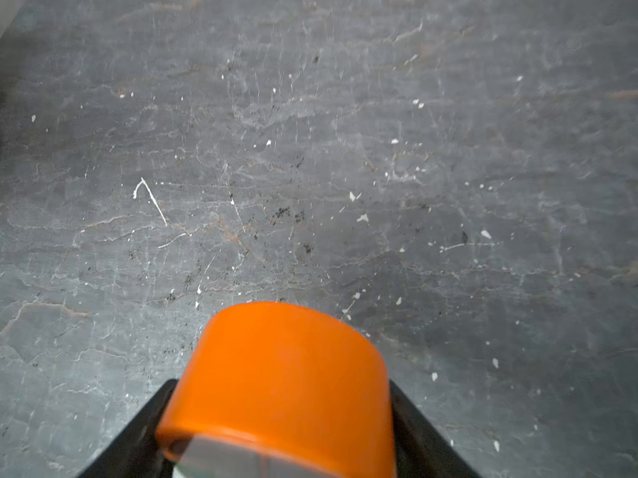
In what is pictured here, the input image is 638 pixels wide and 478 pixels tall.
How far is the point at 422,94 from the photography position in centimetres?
32.2

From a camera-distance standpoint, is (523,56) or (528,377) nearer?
(528,377)

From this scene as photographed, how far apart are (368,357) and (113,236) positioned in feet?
1.02

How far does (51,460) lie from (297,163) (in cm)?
35.4

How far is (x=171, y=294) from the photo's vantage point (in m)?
0.25

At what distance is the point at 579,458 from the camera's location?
23.1 cm

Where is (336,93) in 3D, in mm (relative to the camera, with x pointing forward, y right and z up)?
(322, 19, 160)

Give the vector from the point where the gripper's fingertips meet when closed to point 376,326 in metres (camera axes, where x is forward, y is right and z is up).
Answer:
(0.157, 0.063, -0.023)

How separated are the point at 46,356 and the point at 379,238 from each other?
35.2 cm

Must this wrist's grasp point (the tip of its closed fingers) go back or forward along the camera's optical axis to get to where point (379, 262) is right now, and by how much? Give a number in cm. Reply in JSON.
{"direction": "forward", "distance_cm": 17.4}

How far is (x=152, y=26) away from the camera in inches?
13.95

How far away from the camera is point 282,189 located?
287mm

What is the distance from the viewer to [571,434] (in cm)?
23.5

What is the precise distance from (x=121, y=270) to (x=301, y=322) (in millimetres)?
278

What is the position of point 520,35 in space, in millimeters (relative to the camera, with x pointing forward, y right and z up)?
(344, 226, 217)

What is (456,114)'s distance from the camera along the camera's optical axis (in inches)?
12.37

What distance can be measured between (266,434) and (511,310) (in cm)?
27.2

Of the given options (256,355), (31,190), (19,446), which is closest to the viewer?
(256,355)

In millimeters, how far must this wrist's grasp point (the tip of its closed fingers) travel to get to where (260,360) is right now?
39

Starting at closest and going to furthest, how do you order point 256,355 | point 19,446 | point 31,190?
point 256,355 < point 19,446 < point 31,190

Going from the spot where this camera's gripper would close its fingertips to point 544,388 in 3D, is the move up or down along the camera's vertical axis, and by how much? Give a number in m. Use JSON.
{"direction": "down", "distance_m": 0.061}

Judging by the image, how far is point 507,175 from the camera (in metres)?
0.29

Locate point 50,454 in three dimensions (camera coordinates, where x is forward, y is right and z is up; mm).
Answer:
(211, -245, -185)

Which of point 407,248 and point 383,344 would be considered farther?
point 407,248

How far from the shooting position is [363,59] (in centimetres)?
33.6

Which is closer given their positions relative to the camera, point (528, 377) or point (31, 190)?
point (528, 377)

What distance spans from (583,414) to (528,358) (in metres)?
0.05
